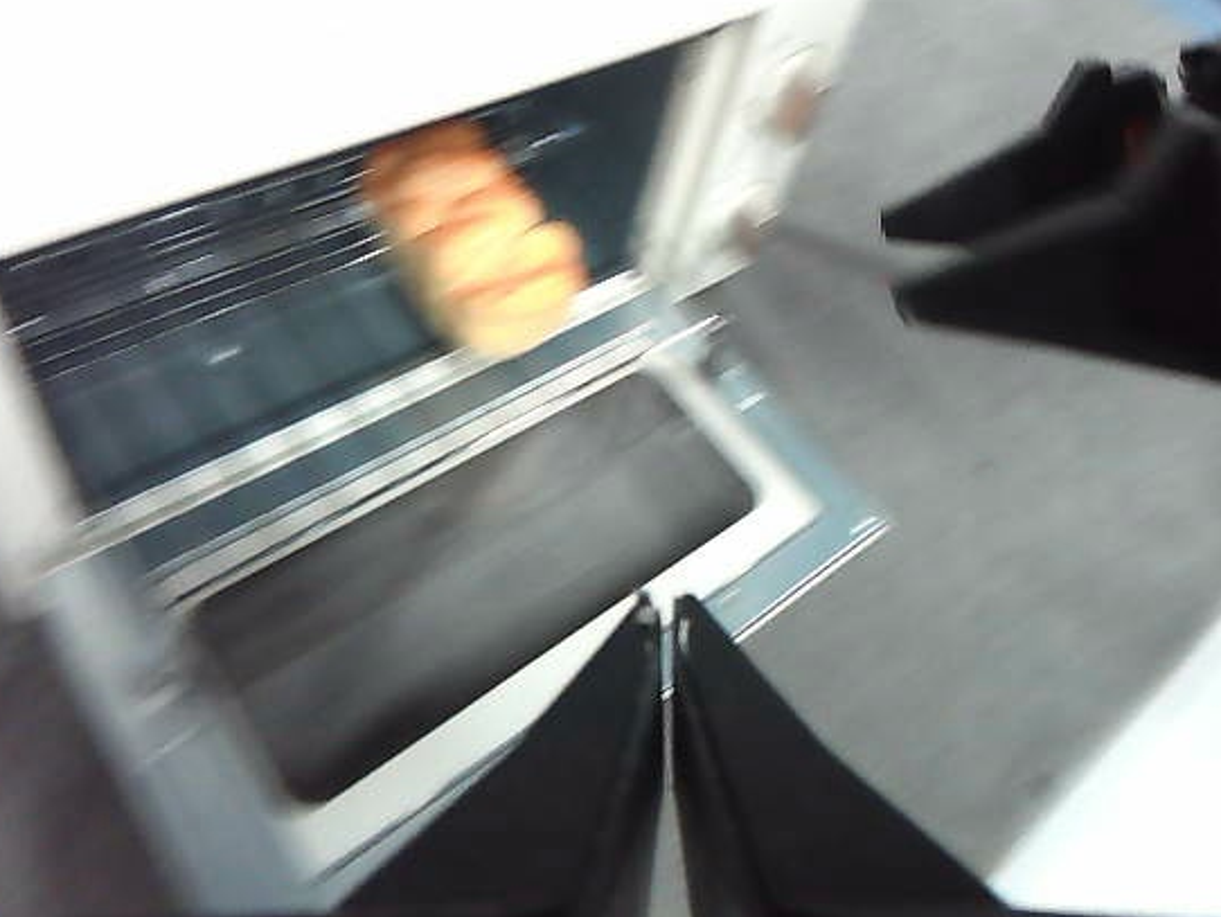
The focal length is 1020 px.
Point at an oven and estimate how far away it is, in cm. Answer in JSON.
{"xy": [318, 544], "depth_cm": 43.3}
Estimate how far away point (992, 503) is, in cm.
53.0
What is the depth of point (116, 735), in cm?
33.4
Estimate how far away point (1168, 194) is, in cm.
22.3
